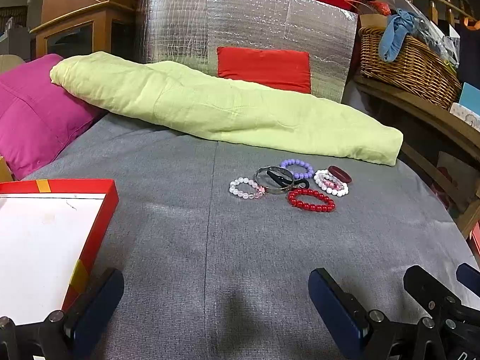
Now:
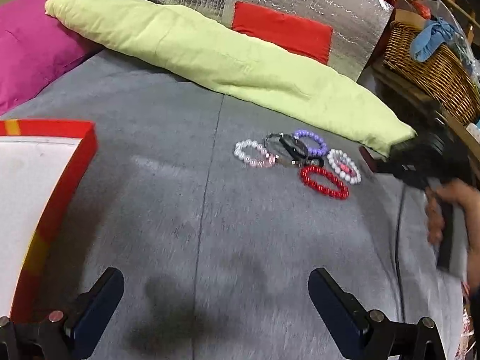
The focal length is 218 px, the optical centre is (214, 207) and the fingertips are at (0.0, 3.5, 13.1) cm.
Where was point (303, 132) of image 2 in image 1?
[290, 161]
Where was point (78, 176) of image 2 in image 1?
[105, 224]
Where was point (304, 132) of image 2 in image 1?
[291, 161]
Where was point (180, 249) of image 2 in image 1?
[191, 270]
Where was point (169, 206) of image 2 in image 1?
[180, 239]
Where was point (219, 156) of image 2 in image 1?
[217, 195]
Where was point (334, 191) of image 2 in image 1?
[320, 206]
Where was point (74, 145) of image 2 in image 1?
[100, 199]
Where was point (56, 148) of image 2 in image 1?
[84, 202]
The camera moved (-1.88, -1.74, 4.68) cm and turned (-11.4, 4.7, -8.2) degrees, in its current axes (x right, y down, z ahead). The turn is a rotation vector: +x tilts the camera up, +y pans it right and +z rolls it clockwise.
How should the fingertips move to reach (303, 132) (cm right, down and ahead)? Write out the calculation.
In image 1: (290, 161)
Lens distortion: too large to triangulate
Estimated depth: about 30.1 cm
Right of the camera: about 13.7 cm
Down from the camera: about -11.6 cm
Offset = (right, down, depth) - fingertips = (13.7, -11.6, 30.1) - (0.0, 3.5, 13.1) = (13.7, -15.1, 17.0) cm
Between the fingers? no
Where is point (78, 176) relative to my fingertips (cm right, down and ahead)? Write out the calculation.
In image 1: (105, 224)
Lens distortion: too large to triangulate
Estimated depth: about 15.8 cm
Right of the camera: about -11.6 cm
Down from the camera: about -2.6 cm
Offset = (right, down, depth) - fingertips = (-11.6, -2.6, 15.8) - (0.0, 3.5, 13.1) = (-11.6, -6.1, 2.7) cm
Between the fingers? no
